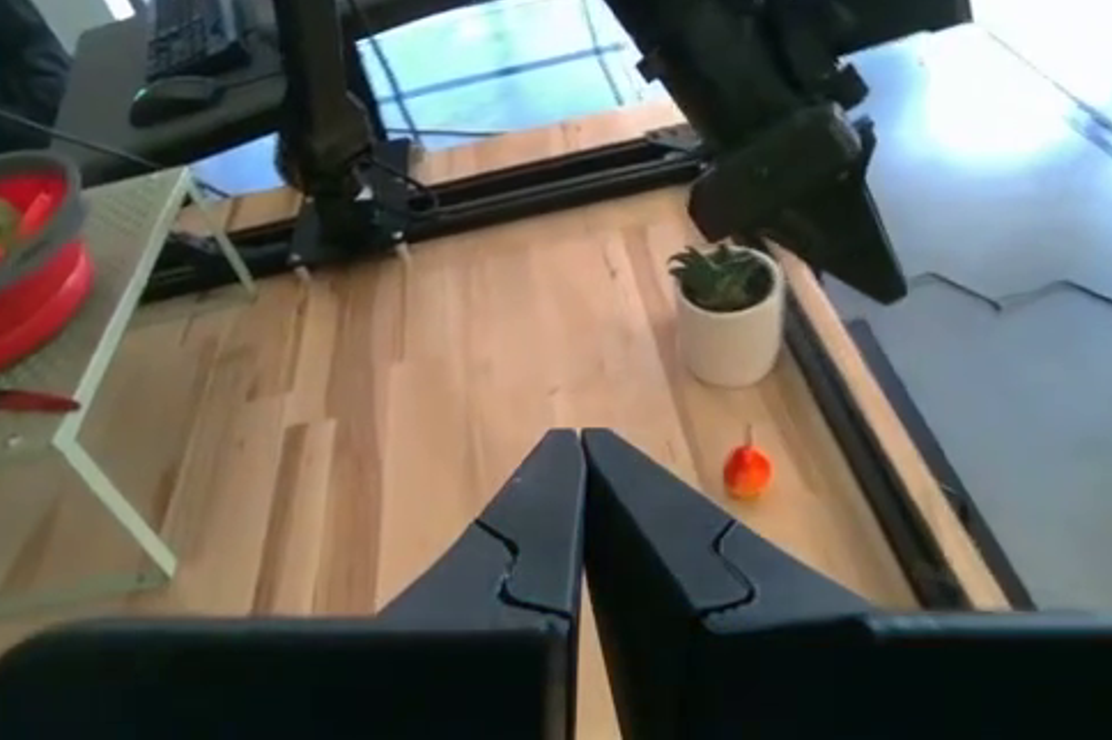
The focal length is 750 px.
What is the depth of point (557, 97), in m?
2.841
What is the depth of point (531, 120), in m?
2.745
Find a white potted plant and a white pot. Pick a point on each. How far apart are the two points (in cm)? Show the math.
White potted plant: at (729, 276), depth ≈ 52.1 cm
White pot: at (729, 341), depth ≈ 51.9 cm
Gap in the image plane ≈ 4.5 cm
Depth gap = 52.1 - 51.9 = 0.2 cm
Total distance = √(gap in the image plane² + depth gap²) = √(4.5² + 0.2²) = 4.5 cm
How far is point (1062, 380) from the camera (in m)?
1.500
